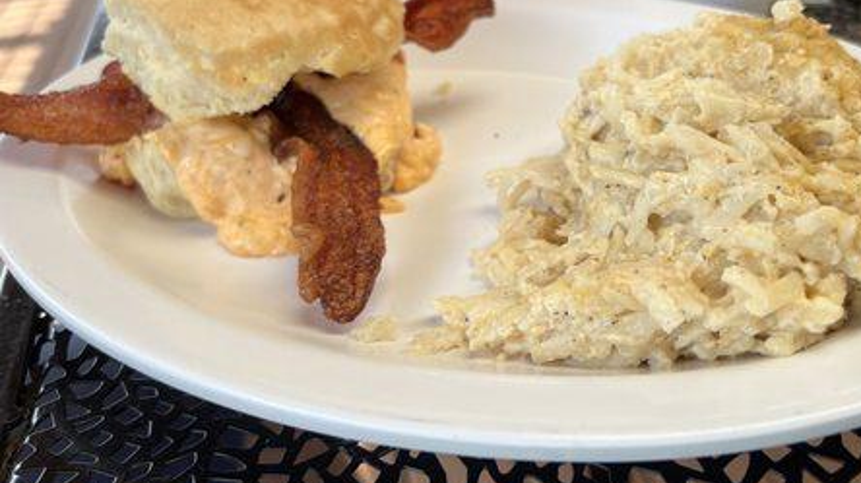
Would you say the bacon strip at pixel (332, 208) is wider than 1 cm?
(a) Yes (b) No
a

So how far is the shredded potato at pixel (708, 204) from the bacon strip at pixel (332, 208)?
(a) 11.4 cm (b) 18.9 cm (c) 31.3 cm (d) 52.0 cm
a

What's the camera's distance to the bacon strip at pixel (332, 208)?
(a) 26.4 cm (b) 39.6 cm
b

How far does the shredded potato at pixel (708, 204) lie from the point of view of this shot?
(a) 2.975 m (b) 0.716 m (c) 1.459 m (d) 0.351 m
d

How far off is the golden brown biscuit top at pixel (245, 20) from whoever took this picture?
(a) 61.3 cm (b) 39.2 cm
b

